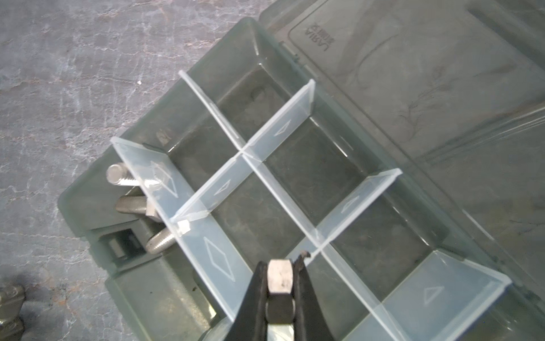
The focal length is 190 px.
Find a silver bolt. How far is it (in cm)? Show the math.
Pixel: (120, 176)
Edge pixels: (122, 162), (122, 185)
Apparent span = 185 - 162 = 23 px
Real span: about 1.6 cm
Depth = focal length * real span / apparent span = 190 * 1.6 / 23 = 13.2 cm
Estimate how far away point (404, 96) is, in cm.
17.3
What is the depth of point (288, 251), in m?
0.167
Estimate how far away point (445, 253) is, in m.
0.143
